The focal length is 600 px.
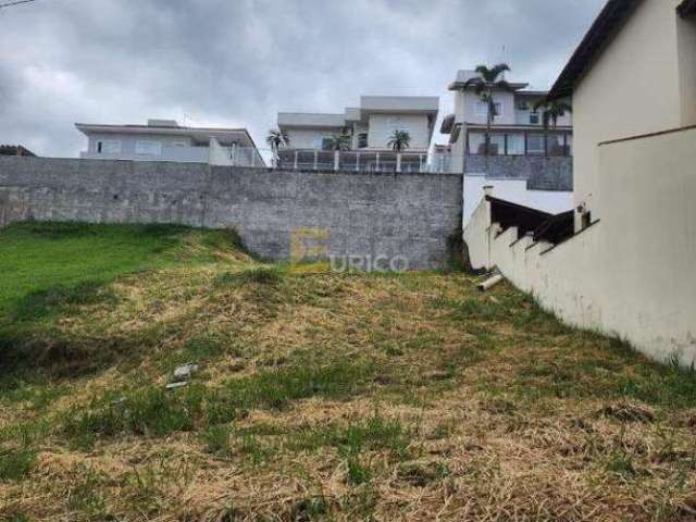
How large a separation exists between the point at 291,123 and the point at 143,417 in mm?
40007

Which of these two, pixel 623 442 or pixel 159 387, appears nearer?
pixel 623 442

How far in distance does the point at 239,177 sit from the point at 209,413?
17.5 meters

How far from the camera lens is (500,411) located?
4.93 metres

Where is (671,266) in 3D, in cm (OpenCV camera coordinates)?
(341, 6, 628)

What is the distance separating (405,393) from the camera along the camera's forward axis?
5996 millimetres

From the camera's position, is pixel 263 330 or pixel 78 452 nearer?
pixel 78 452

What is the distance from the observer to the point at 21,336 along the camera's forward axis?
31.6 feet

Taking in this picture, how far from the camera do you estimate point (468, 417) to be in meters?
4.75

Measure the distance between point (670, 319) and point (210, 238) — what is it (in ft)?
54.0

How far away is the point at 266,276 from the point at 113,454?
749 cm

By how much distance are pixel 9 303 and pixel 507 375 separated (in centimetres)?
932

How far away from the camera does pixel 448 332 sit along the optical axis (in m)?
9.19

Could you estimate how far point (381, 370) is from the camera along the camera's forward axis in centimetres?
712

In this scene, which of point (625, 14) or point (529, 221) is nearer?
point (625, 14)

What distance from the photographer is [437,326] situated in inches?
379

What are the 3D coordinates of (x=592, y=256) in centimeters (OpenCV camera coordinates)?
(351, -7, 856)

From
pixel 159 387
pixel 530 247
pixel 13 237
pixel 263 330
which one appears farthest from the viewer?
pixel 13 237

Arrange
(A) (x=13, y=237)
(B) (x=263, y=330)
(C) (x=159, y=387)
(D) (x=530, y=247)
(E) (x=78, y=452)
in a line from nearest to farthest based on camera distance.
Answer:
(E) (x=78, y=452)
(C) (x=159, y=387)
(B) (x=263, y=330)
(D) (x=530, y=247)
(A) (x=13, y=237)

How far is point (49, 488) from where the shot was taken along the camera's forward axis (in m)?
3.59

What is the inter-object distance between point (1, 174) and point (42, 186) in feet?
5.64

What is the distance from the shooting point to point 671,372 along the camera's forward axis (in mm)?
6070

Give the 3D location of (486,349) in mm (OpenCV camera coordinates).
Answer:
(1856, 1186, 7969)
